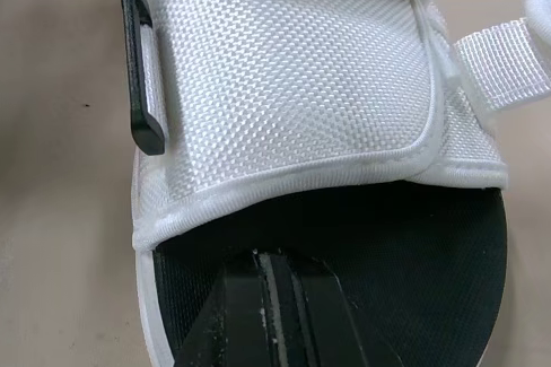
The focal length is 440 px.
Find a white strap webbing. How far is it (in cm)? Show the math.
Location: (513, 71)
Endpoints: (511, 22), (535, 100)
Size in the image = √((535 − 511)² + (100 − 22)²) = 82 px
True size ≈ 2.2 cm
Depth = focal length × true size ÷ size in the image = 440 × 2.2 ÷ 82 = 11.8 cm
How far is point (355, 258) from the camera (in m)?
0.109
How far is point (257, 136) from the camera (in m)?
0.088
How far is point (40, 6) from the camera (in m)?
0.184
